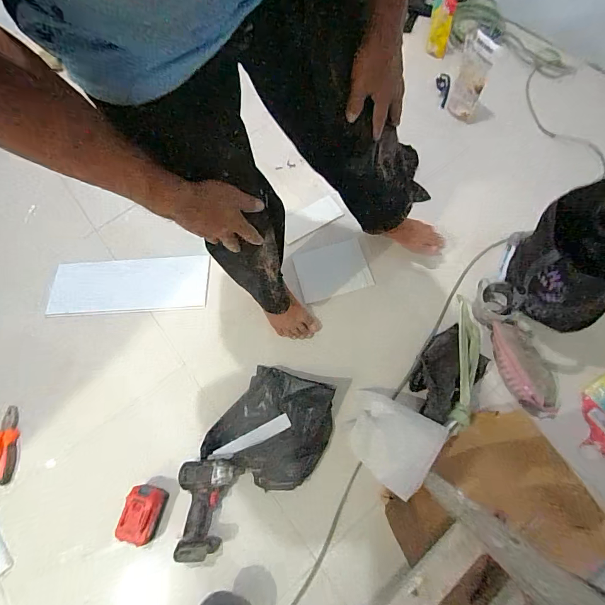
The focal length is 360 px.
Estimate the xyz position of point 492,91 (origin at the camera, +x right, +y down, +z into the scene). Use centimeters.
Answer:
(75.9, -84.2, 137.2)

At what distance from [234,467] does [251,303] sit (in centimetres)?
47.2

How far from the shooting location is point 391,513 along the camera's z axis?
0.752m

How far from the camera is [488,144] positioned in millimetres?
1342

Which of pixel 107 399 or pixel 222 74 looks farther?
pixel 107 399

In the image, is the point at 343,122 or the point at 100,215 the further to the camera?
the point at 100,215

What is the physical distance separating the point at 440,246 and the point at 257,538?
917mm

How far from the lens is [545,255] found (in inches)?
28.86

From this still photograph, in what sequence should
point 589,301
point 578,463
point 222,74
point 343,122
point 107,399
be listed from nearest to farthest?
point 222,74, point 343,122, point 589,301, point 578,463, point 107,399

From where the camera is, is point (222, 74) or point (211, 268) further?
point (211, 268)

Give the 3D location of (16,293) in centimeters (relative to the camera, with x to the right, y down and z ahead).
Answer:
(-93.5, -2.9, 124.9)

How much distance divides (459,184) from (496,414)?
0.888 meters

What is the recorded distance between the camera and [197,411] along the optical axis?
992 mm

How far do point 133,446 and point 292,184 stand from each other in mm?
940

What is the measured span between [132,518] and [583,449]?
108.0cm

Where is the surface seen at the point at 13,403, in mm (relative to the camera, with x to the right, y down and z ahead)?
(-788, 277, 1044)

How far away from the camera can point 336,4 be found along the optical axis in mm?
465

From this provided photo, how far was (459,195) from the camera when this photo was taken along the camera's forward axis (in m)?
1.317

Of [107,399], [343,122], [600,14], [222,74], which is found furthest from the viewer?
[600,14]

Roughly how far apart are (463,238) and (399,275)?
0.992 ft

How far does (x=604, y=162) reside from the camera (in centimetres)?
109.9

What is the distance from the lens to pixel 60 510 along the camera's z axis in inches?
37.26

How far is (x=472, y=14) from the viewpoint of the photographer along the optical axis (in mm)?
1464
